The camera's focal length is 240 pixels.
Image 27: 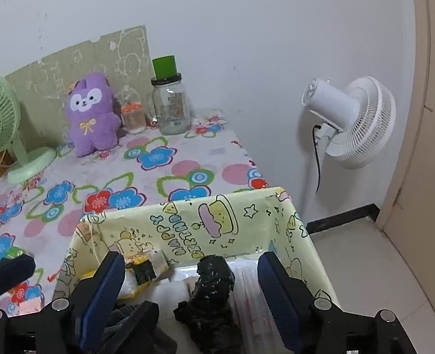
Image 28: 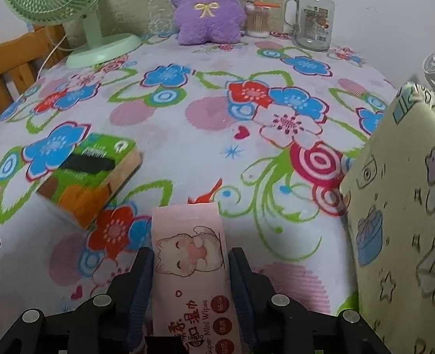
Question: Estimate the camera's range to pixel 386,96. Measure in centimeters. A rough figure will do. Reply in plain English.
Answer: 29 centimeters.

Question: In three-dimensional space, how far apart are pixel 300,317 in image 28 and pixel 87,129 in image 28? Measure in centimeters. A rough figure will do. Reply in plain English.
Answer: roughly 25 centimeters

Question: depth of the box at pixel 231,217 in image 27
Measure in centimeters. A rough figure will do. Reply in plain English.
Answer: Around 22 centimeters.

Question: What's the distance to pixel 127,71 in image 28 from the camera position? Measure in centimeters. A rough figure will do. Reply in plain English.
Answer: 33 centimeters.

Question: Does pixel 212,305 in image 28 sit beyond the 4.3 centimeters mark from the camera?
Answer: yep

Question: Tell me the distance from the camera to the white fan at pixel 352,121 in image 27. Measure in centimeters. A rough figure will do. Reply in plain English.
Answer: That's 59 centimeters.

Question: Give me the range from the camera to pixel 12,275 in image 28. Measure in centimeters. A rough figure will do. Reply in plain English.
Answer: The camera is 12 centimeters from pixel 12,275 in image 28.

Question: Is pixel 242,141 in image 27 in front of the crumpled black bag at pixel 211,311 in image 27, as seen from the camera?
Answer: nope

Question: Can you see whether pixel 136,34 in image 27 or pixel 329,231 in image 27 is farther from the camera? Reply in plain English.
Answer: Pixel 329,231 in image 27, I'd say.

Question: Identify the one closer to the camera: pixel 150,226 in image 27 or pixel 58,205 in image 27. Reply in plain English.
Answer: pixel 150,226 in image 27

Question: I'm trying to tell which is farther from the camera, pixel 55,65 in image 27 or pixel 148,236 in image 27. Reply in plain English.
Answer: Pixel 55,65 in image 27 is further.

